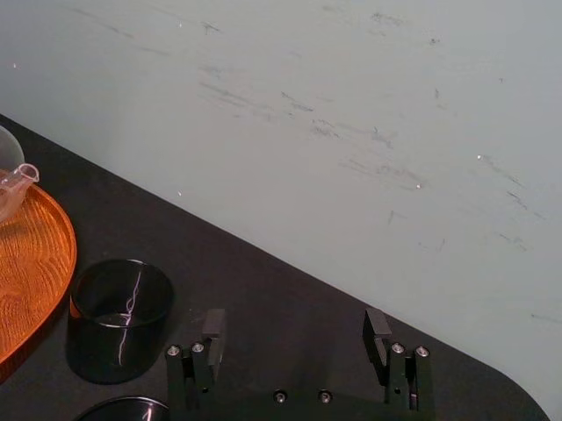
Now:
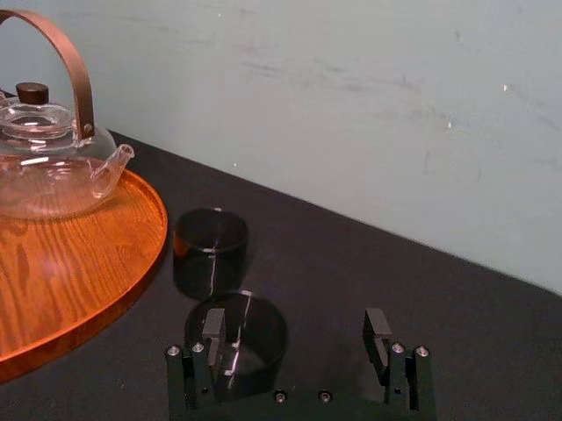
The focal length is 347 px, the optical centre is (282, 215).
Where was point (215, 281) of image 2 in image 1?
[121, 361]
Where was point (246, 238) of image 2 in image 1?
[170, 306]
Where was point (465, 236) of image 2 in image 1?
[421, 305]
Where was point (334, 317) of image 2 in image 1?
hidden
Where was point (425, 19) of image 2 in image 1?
[405, 72]
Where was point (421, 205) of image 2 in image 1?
[379, 267]
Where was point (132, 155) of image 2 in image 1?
[35, 179]
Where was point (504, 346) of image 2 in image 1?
out of view
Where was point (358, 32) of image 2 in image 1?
[333, 72]
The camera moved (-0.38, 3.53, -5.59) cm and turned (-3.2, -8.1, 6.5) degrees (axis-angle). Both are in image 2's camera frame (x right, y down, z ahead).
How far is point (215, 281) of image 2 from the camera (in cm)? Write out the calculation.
In image 1: (121, 361)
Lens distortion: small
Without the rotation = (121, 361) rotated by (3.2, 8.1, -6.5) degrees = (195, 346)
Shift in y = 346 - 281 = 65 px
Pixels from centre = 346 - 215 = 131 px
Depth = (focal length * move down - pixels from centre * move ahead) / shift = (347 * 3.53 - 131 * (-5.59)) / 65 = (1224.91 - (-732.29)) / 65 = 1957.2 / 65 = 30.1 cm
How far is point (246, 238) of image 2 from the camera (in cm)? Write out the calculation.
In image 1: (170, 306)
Lens distortion: small
Without the rotation = (170, 306) rotated by (3.2, 8.1, -6.5) degrees = (232, 292)
Shift in y = 292 - 238 = 54 px
Pixels from centre = 292 - 215 = 77 px
Depth = (focal length * move down - pixels from centre * move ahead) / shift = (347 * 3.53 - 77 * (-5.59)) / 54 = (1224.91 - (-430.43)) / 54 = 1655.34 / 54 = 30.7 cm
